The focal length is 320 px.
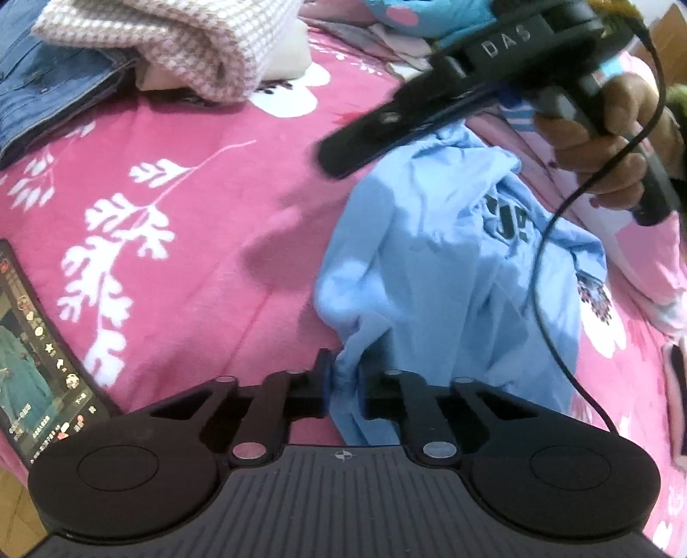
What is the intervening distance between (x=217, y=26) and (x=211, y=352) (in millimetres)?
225

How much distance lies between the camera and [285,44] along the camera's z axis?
277mm

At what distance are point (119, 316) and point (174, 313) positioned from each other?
3.1 centimetres

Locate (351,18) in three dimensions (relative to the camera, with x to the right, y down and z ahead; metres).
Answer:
(0.009, -0.490, 0.438)

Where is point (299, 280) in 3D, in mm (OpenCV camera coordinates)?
(-28, -5, 193)

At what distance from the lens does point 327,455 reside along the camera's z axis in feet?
0.199

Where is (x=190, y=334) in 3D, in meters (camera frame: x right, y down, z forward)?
(-0.079, 0.023, 0.150)

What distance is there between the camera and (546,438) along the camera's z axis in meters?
0.058

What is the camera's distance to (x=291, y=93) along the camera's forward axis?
1.003ft

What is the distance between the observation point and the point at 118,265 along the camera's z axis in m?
0.149

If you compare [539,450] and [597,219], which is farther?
[597,219]

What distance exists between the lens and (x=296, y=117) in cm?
28.3

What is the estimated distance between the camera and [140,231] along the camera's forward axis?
16.4 centimetres

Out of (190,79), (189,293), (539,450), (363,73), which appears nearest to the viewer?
(539,450)

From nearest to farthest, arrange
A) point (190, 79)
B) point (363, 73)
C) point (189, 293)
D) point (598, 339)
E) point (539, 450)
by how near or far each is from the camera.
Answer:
1. point (539, 450)
2. point (189, 293)
3. point (190, 79)
4. point (598, 339)
5. point (363, 73)

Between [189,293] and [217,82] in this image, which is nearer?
[189,293]

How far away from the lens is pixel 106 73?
0.515 ft

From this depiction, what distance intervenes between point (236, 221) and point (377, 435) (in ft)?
0.492

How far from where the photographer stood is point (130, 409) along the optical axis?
4.74 inches

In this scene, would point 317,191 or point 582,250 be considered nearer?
point 317,191

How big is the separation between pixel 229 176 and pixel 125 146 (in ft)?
0.300

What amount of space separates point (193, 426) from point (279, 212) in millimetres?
170

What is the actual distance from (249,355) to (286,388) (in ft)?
0.250
